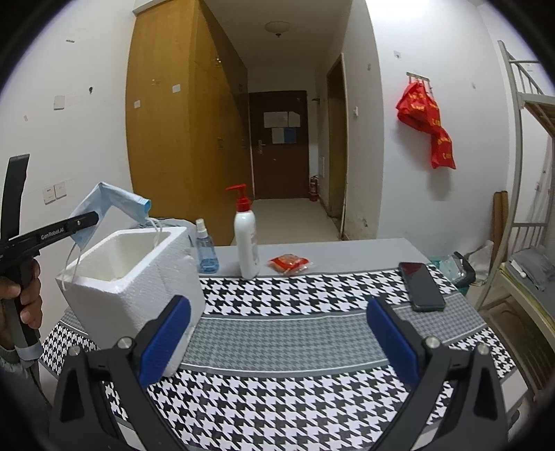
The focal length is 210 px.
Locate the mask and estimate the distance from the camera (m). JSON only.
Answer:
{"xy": [108, 205], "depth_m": 0.229}

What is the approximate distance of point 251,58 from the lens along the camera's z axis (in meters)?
2.56

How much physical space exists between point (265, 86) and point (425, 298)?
158.98 inches

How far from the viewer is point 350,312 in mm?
346

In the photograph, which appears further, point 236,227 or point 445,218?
point 445,218

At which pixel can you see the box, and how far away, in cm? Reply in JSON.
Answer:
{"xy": [139, 274], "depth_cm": 19.4}

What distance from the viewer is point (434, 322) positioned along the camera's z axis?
0.28m

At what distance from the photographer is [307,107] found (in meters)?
3.30

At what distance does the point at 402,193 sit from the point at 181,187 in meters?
1.55

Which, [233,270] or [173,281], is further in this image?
[233,270]

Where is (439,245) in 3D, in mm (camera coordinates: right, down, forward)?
(1349, 78, 1397)

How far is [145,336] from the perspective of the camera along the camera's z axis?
6.9cm

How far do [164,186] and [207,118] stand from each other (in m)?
0.69

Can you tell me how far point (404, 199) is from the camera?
126.9cm

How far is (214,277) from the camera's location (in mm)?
467

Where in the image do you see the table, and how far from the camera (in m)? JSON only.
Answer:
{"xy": [295, 333], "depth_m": 0.314}

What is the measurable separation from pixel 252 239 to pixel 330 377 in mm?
297

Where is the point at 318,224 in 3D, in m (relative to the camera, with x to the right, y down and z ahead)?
(0.542, -0.156, 2.796)

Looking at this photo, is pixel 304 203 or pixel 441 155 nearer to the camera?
pixel 441 155

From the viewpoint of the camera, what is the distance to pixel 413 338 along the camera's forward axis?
0.07 m
